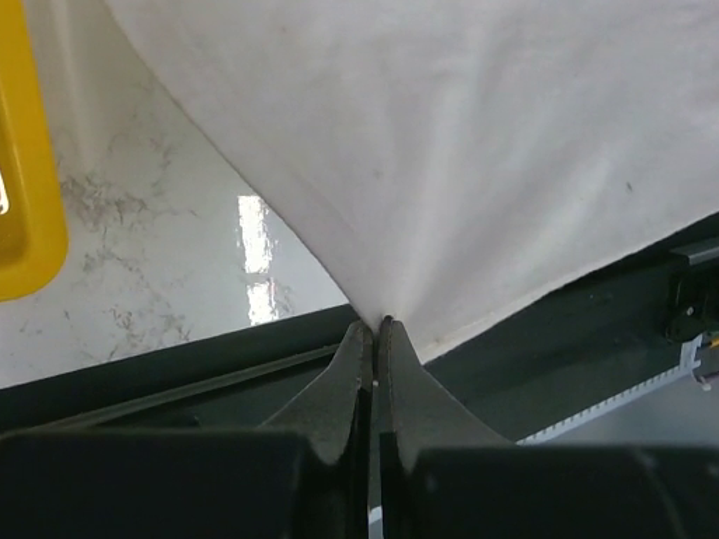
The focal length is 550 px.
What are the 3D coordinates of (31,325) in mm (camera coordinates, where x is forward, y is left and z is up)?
(240, 141, -24)

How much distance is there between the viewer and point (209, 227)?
26.5 centimetres

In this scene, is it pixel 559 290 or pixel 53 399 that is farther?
pixel 559 290

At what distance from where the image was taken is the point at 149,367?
0.272 meters

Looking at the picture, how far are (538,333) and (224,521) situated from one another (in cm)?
39.9

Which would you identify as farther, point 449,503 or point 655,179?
point 655,179

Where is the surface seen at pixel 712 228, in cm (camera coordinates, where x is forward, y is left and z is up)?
(49.7, -33.1, 3.8)

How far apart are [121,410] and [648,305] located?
0.415 metres

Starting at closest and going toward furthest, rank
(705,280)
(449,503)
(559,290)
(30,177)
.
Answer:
(449,503), (30,177), (559,290), (705,280)

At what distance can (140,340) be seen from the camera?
10.41 inches

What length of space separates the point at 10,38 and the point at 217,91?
3.00 inches

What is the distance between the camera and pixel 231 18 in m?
0.219

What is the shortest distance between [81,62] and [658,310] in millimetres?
467

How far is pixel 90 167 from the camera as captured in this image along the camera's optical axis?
0.232 metres

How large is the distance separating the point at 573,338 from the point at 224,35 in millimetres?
336

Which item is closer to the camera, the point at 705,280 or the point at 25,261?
the point at 25,261

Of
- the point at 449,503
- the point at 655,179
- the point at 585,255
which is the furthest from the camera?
the point at 655,179

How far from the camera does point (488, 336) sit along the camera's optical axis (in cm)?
37.7

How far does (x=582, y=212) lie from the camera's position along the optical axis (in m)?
0.234

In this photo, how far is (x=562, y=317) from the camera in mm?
411

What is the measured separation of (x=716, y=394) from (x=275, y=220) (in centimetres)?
55.8

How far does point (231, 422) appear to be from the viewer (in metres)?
0.299

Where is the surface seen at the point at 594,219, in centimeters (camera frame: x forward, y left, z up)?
(23.6, -10.3, 2.2)
